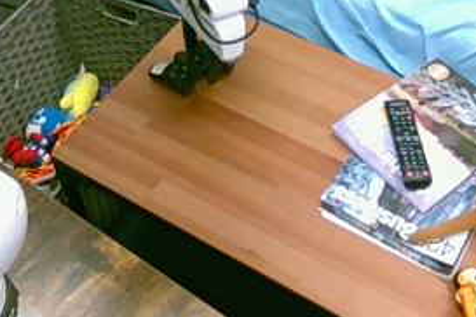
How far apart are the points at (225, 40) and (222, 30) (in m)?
0.020
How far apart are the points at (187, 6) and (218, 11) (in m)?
0.131
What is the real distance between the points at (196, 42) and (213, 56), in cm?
9.1
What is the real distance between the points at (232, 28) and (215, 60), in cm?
10.0
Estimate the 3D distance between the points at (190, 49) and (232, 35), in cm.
18.1
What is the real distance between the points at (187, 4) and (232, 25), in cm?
12.7
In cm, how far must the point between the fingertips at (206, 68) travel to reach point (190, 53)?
4.2
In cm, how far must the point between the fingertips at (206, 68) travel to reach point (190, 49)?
4.5
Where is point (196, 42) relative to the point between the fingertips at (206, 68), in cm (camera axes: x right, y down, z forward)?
-1.9, -4.7, 0.3
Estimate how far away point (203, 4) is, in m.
1.098
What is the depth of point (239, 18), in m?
1.106
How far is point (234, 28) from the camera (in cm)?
110.5
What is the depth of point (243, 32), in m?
1.117
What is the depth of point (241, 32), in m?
1.115
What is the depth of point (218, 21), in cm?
109.3
